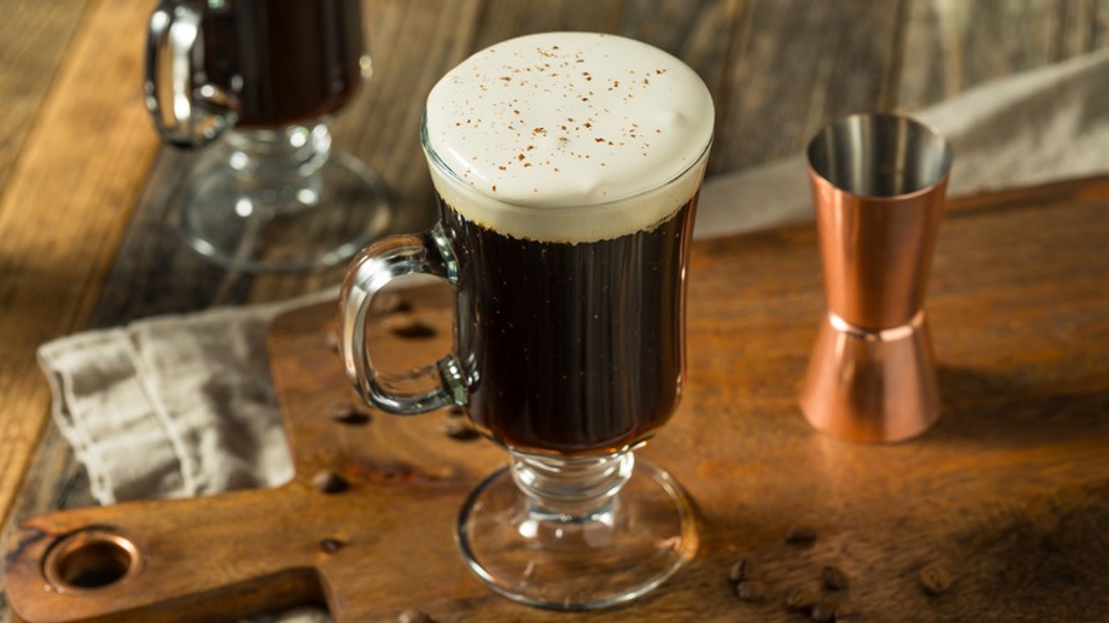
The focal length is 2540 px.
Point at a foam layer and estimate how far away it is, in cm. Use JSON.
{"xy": [569, 135], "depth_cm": 66.0}
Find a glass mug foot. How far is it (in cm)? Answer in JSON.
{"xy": [579, 541], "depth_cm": 75.7}
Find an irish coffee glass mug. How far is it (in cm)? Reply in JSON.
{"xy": [556, 306], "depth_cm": 67.8}
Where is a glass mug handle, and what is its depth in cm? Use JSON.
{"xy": [356, 326], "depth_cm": 70.0}
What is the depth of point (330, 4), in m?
0.877
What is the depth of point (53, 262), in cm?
91.6
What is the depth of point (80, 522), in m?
0.756
